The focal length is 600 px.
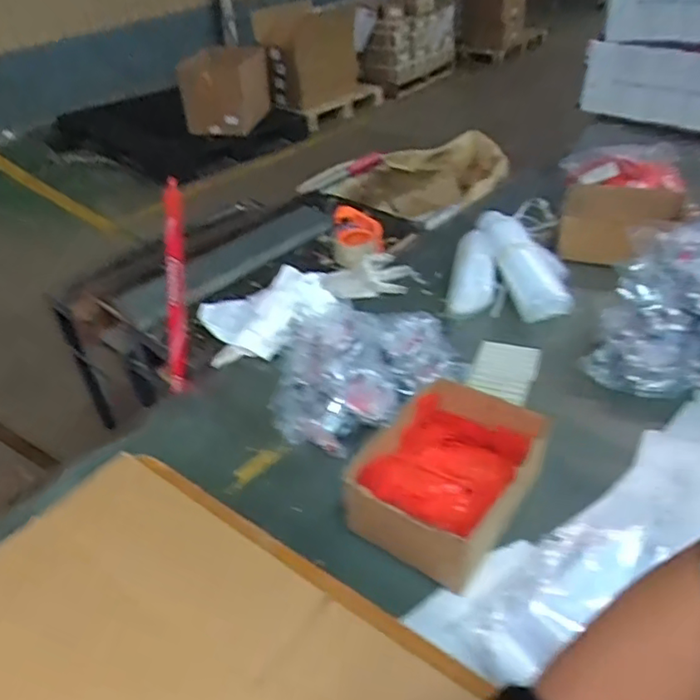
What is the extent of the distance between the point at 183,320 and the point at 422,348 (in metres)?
0.37

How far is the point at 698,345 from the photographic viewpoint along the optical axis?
2.544ft

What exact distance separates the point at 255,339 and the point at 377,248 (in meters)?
0.33

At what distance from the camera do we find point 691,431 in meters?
0.73

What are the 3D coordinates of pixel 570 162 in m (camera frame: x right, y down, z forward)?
(0.484, -0.411, 1.318)

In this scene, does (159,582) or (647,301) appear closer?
(159,582)

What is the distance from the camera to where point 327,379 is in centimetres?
77.5

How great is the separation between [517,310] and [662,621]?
655 mm

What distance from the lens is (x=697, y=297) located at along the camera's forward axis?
79.8 centimetres

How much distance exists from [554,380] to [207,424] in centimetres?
48.6

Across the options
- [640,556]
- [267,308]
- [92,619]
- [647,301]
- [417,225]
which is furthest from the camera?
[417,225]

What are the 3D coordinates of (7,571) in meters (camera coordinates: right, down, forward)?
(-0.337, 0.218, 0.591)

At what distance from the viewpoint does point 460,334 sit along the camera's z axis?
913 mm

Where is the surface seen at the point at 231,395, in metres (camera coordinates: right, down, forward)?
(-0.173, 0.066, 0.876)

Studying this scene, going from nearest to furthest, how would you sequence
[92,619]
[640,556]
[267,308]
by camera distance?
[92,619], [640,556], [267,308]

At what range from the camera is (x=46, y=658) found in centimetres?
54.5

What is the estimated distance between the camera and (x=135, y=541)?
61.5 centimetres

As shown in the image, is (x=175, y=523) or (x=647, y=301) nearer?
(x=175, y=523)

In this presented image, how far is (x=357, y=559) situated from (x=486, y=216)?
66.9 centimetres

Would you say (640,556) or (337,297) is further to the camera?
(337,297)

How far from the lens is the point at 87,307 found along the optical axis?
110.9 cm

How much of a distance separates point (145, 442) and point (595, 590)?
576 mm

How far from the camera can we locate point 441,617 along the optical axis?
0.60 meters
